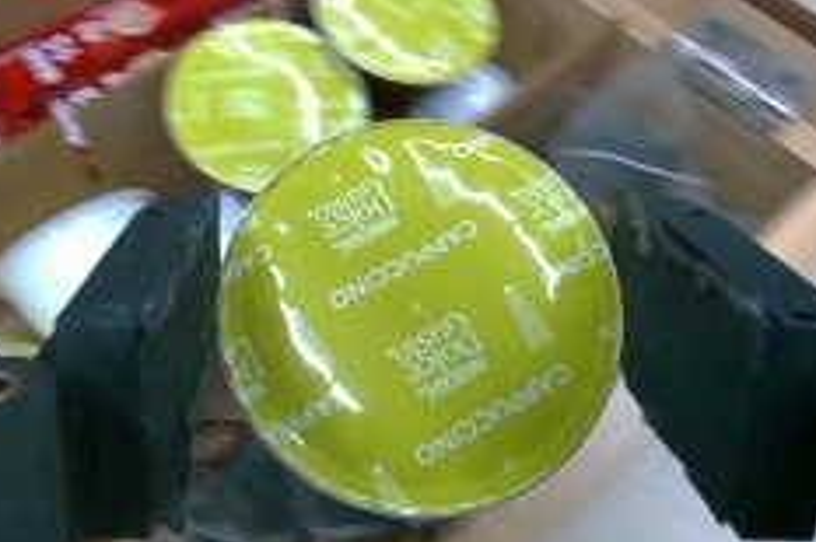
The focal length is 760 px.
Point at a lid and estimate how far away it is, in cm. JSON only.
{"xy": [425, 309], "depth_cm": 8.3}
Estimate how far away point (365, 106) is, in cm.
21.2
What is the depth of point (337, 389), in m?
0.080
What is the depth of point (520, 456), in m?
0.078
